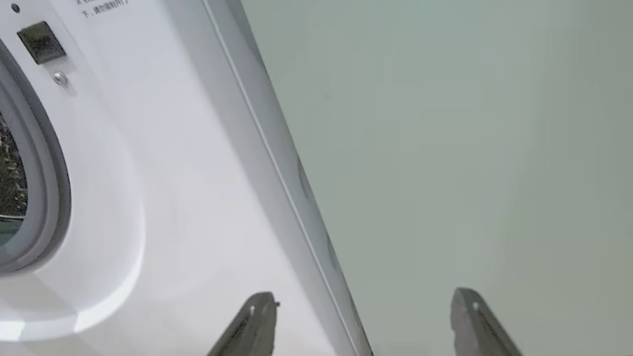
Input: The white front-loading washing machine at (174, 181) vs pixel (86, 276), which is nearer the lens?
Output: The white front-loading washing machine at (174, 181)
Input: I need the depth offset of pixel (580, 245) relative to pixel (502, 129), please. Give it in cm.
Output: Around 4.5 cm
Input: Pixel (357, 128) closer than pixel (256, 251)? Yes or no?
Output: Yes
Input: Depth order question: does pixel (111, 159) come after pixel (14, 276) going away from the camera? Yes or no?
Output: No
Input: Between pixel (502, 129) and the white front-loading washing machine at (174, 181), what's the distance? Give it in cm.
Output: Around 23.1 cm
